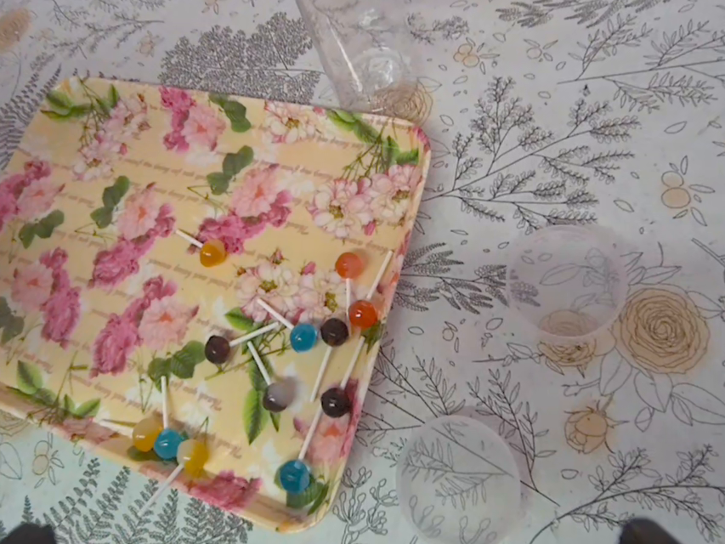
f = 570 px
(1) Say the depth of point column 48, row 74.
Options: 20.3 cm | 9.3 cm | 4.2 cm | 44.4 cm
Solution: 44.4 cm
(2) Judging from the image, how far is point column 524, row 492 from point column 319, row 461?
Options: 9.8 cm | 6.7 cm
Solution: 9.8 cm
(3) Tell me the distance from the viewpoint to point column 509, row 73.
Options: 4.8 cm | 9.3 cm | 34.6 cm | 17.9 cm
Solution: 34.6 cm
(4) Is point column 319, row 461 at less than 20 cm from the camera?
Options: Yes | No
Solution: No
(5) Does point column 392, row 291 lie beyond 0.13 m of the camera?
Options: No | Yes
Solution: Yes
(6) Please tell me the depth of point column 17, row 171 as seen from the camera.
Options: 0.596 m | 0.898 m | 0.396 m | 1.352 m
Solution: 0.396 m
